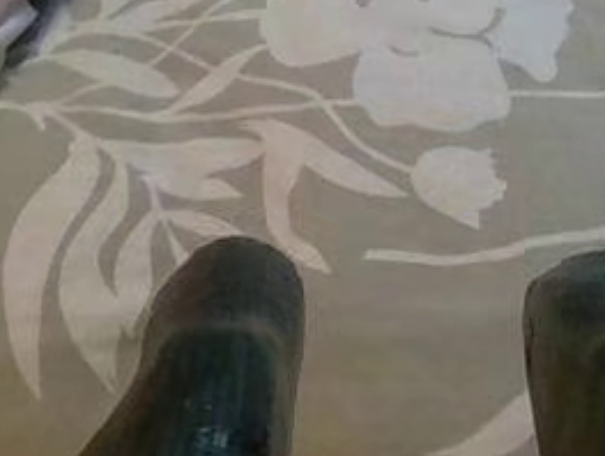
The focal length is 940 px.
Input: Who's closer to the camera, the point at (113, 38) or the point at (113, 293)?
Output: The point at (113, 293) is closest.
Input: Less than 30 inches between the lens and the point at (493, 206)?
Output: Yes.
Input: Tell me the distance from the viewpoint to the point at (422, 401).
Output: It's 10.0 inches away.
Input: how far apart the point at (493, 206) and the point at (56, 38)
Output: roughly 6.4 inches
Input: What's the camera's distance to the point at (56, 38)?
Output: 12.7 inches from the camera.
Input: Depth of the point at (88, 56) from the viewer?
Output: It's roughly 12.5 inches from the lens.
Input: Report the depth value at the point at (553, 116).
Output: Depth: 11.2 inches.
